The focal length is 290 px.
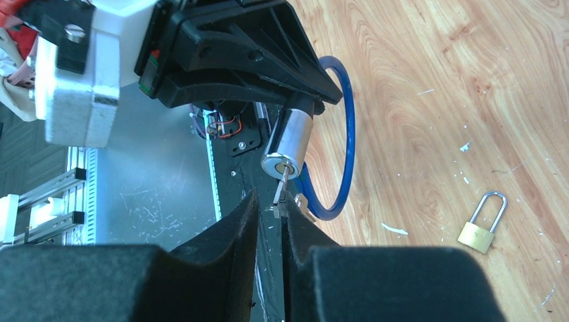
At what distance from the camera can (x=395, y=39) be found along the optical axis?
1.451 feet

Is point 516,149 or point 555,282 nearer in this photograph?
point 555,282

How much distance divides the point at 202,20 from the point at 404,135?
1.108 feet

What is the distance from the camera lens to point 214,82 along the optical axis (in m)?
0.17

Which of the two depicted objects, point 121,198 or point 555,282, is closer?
point 555,282

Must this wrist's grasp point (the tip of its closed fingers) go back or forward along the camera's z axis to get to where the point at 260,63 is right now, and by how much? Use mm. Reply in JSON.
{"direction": "forward", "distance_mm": 23}

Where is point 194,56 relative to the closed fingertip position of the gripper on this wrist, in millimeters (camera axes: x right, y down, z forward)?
(-37, -70, -7)

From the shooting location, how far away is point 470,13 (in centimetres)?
40.2

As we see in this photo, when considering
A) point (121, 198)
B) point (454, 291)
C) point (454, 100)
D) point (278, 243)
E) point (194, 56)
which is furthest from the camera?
point (121, 198)

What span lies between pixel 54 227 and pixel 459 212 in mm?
838

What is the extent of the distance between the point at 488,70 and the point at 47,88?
1.495ft

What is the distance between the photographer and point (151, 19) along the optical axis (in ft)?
0.46

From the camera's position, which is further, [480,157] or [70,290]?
[480,157]

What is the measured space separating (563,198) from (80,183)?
2.949 ft

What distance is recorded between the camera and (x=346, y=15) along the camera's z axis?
49.2 centimetres

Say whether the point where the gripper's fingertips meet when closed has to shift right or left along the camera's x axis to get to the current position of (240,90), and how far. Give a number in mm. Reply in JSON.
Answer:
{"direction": "left", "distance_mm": 21}

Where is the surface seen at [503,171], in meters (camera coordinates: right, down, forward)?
(0.265, 0.014, 0.341)

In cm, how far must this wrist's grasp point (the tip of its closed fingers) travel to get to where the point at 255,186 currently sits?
34.1

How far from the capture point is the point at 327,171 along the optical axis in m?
0.44

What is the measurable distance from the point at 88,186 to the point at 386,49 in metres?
0.72

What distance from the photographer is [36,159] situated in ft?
8.49

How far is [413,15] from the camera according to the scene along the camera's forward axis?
439mm

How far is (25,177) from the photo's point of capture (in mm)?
2613

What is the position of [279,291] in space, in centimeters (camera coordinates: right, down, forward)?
(-0.3, 19.6, 42.6)

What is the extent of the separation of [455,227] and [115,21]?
389 mm

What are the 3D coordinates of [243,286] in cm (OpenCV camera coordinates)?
(-1.2, 4.0, 9.0)

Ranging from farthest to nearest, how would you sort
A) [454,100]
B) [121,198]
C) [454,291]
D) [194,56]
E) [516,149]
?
[121,198] > [454,100] > [516,149] > [194,56] > [454,291]
